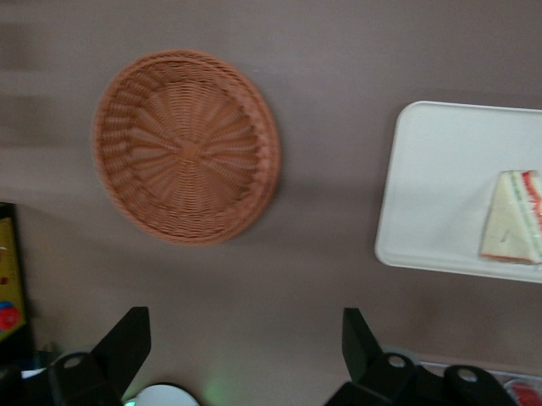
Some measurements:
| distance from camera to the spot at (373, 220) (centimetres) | 54.1 |
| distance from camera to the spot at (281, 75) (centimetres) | 49.6 |
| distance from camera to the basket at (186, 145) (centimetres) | 52.9 |
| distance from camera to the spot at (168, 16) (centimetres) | 49.2 |
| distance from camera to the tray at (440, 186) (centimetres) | 51.2 |
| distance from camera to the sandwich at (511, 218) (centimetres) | 47.0 |
